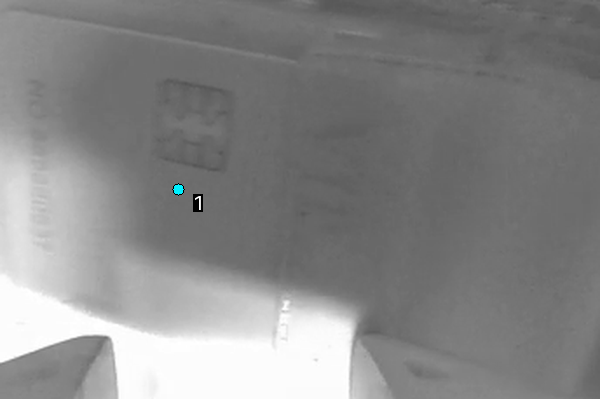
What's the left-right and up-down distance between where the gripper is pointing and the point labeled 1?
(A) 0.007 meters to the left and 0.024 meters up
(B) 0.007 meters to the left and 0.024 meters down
A
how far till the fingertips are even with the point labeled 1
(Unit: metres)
0.008 meters.
